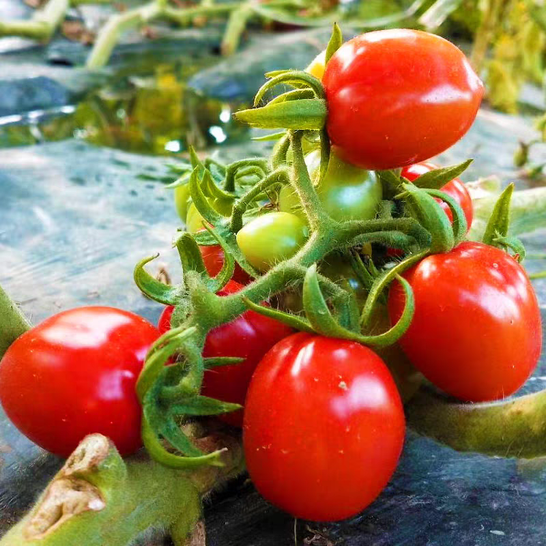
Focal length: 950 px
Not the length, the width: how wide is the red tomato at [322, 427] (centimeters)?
3.3
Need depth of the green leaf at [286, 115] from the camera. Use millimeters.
207
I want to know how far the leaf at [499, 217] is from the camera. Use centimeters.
23.1
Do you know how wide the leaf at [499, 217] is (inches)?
0.2
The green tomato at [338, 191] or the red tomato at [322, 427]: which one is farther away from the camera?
green tomato
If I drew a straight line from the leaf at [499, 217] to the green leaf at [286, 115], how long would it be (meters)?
0.061
